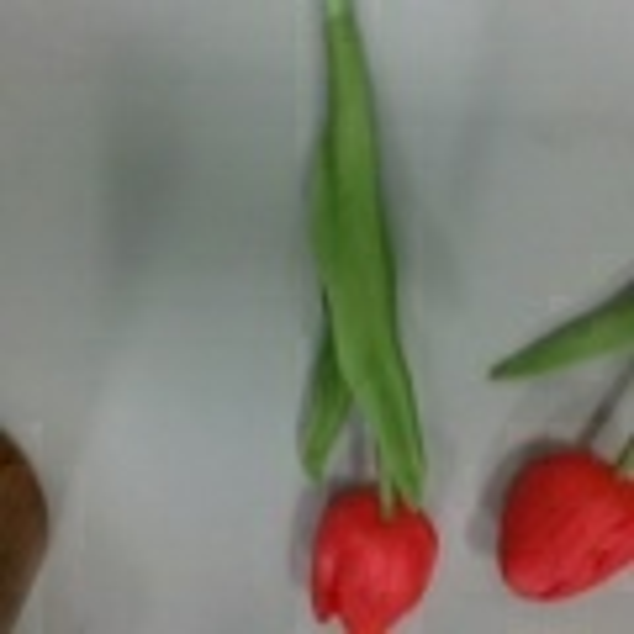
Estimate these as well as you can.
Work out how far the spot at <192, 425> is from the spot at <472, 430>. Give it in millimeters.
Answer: 81
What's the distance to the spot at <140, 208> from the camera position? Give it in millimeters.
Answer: 206
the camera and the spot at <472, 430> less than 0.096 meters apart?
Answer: no
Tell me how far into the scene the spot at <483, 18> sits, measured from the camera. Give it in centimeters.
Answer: 18.9
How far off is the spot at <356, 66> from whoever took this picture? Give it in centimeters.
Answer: 18.3
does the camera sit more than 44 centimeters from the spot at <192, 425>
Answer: no
